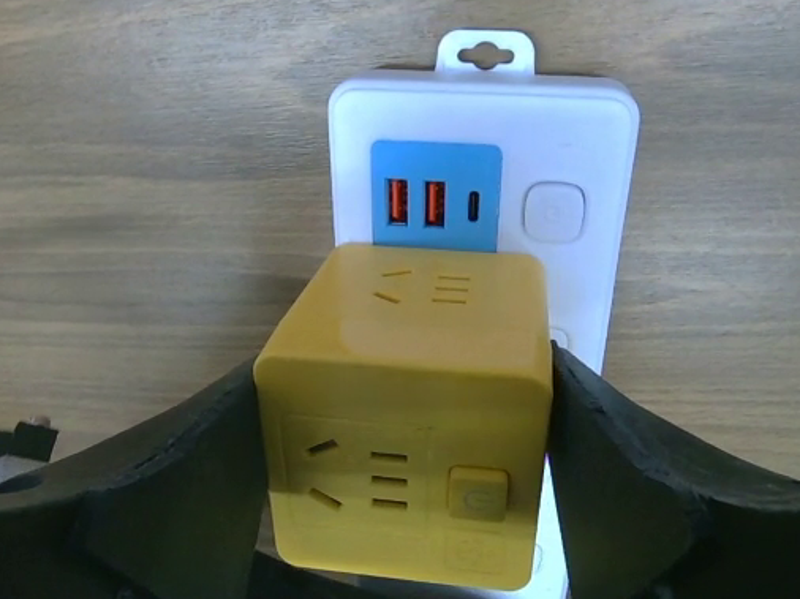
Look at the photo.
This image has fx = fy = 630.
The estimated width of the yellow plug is 2.2 inches.
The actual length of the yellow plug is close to 3.1 inches.
